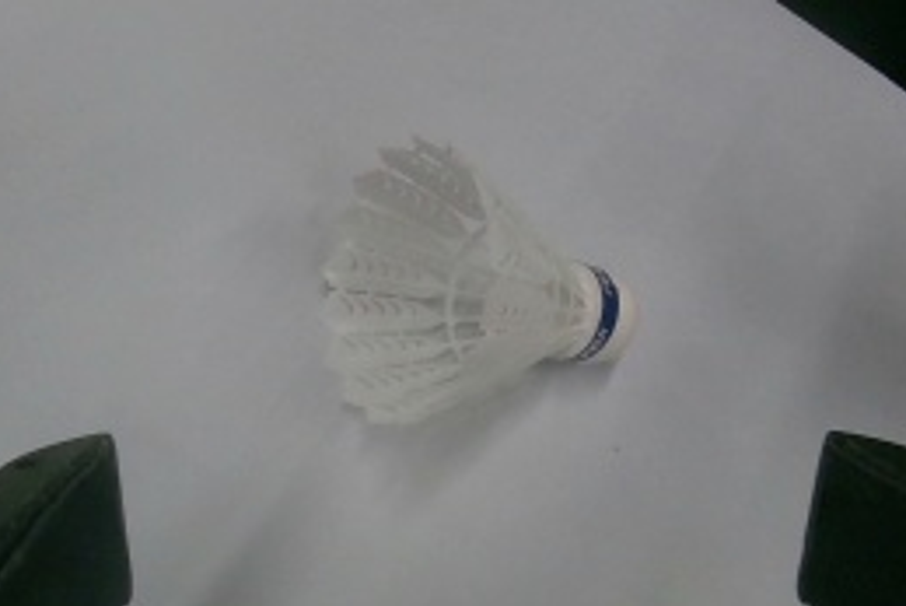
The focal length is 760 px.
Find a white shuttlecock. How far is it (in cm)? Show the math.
Pixel: (432, 215)
Endpoints: (367, 417), (525, 221)
Span in pixels = √((525 - 367)² + (417 - 221)²) = 252 px
Physical span ≈ 5.7 cm
Distance = focal length · physical span / span in pixels = 760 · 5.7 / 252 = 17.2 cm
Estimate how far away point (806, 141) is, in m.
0.302
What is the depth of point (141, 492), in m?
0.161
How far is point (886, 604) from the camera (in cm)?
7.7
